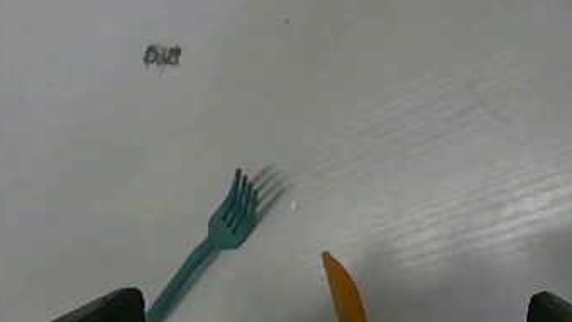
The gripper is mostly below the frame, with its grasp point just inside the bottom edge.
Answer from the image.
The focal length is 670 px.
Is the gripper more to the left than the thin teal fork seen at (x=232, y=222) is? Return a boolean. Answer: false
After a 18 centimetres push forward along its pointing axis, is the end effector still shy of the thin teal fork seen at (x=232, y=222)? Return a boolean. Answer: false
